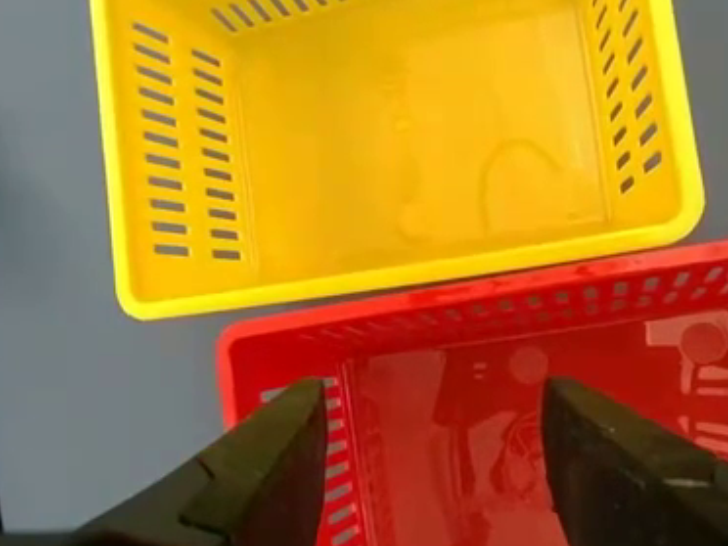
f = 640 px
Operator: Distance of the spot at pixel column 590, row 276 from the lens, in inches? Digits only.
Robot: 5.6
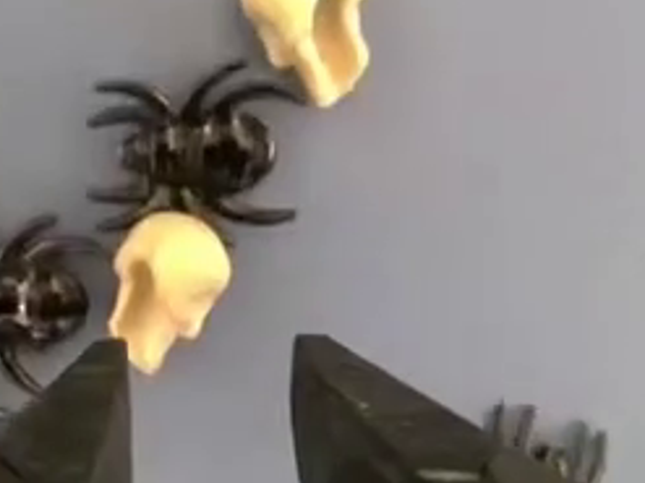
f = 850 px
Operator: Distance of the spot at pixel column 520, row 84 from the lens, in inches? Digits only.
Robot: 5.9
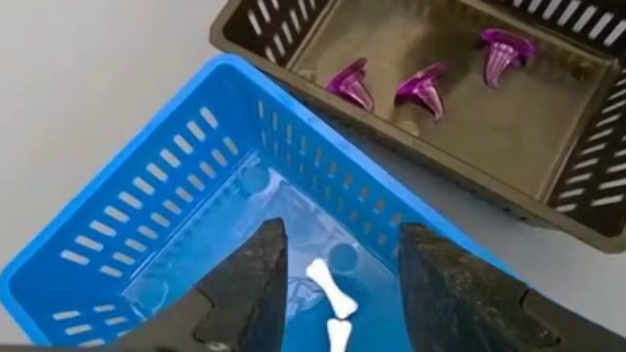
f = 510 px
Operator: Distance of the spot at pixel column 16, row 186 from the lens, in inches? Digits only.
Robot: 9.0
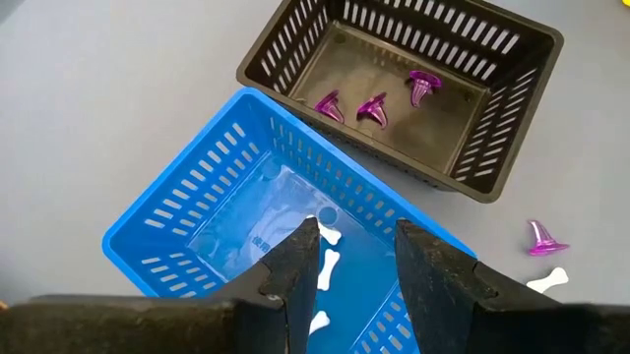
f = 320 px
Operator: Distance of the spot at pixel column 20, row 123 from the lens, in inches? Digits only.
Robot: 9.3
